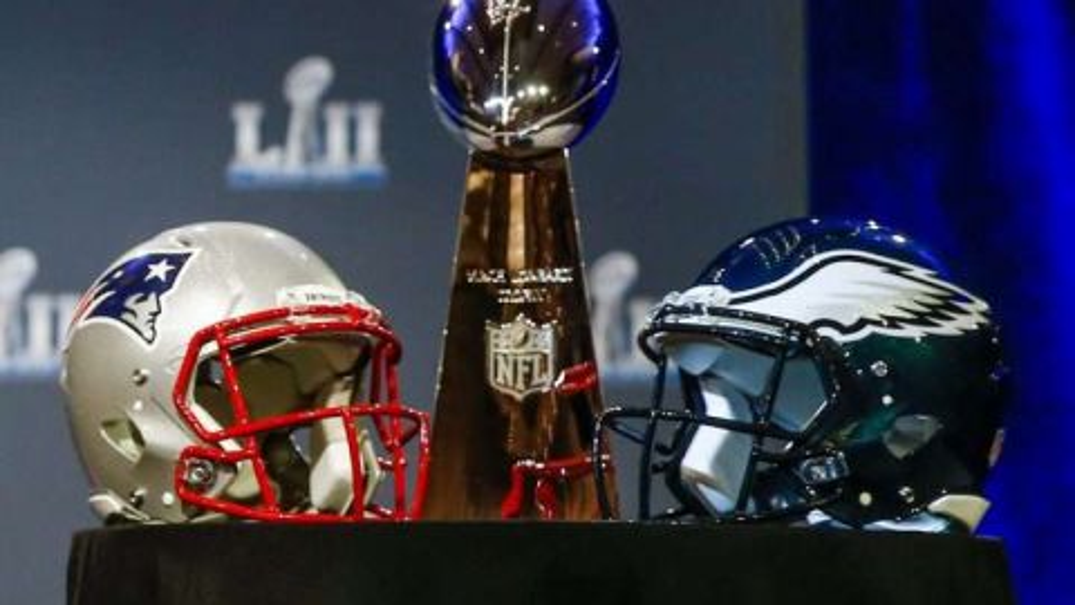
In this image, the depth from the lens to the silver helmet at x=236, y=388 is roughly 2.593 meters.
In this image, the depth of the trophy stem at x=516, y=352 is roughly 2.707 meters.
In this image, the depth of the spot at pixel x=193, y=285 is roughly 2.649 meters.
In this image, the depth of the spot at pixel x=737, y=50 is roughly 3.775 meters.
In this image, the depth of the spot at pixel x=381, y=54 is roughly 3.745 meters.
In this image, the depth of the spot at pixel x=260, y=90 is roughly 3.737 meters.
